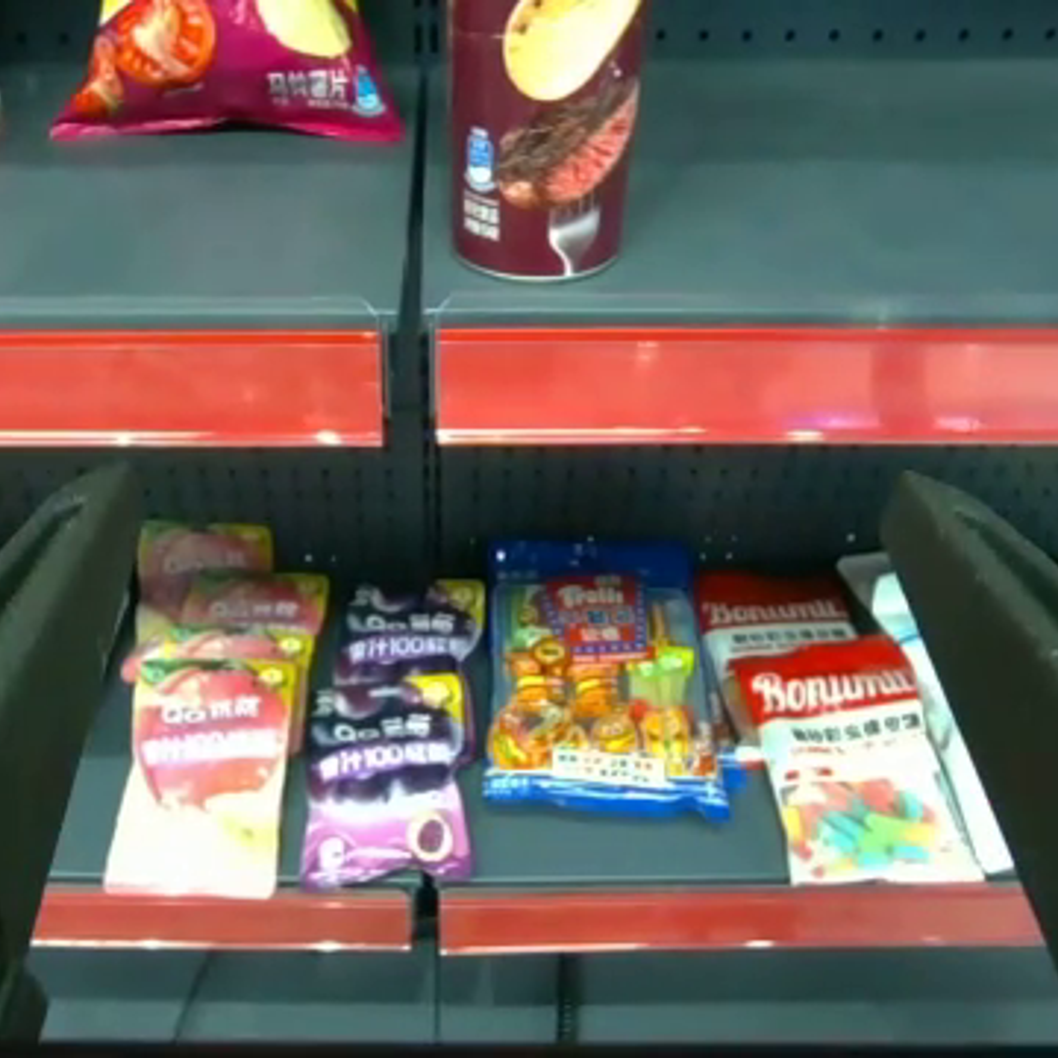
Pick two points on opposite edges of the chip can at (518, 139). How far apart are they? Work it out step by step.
Physical size ≈ 6.1 cm
Edges: (454, 139), (630, 139)
Size in the image = 630 − 454 = 176 px
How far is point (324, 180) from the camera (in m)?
0.425
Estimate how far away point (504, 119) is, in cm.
32.0
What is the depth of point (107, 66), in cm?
44.8
